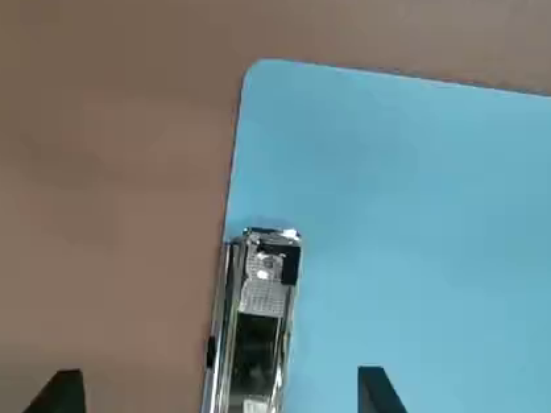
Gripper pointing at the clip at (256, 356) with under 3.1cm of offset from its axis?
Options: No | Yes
Yes
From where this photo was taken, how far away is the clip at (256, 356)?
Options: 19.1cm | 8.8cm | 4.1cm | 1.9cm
19.1cm
